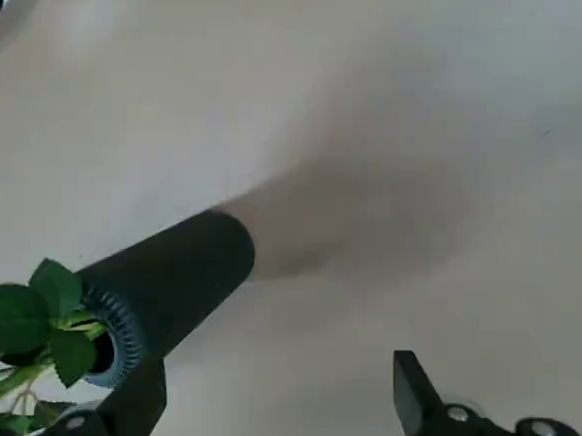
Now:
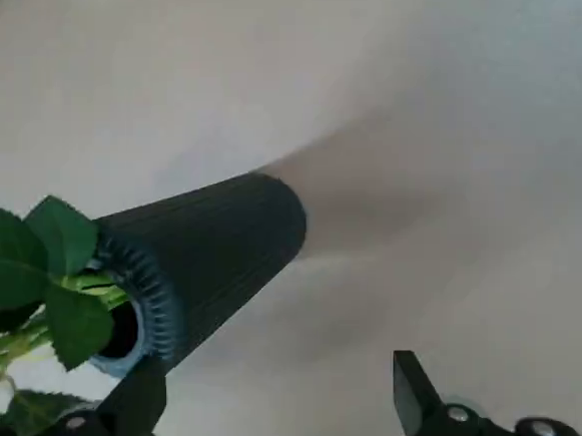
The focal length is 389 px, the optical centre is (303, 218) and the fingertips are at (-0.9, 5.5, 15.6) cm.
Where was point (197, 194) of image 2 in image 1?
[160, 238]
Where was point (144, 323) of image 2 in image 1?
[118, 348]
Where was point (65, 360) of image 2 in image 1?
[65, 381]
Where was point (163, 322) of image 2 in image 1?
[132, 347]
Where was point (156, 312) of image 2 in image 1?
[126, 340]
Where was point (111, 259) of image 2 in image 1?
[93, 303]
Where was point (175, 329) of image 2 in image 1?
[141, 351]
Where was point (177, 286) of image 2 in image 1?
[142, 320]
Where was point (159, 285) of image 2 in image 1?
[128, 321]
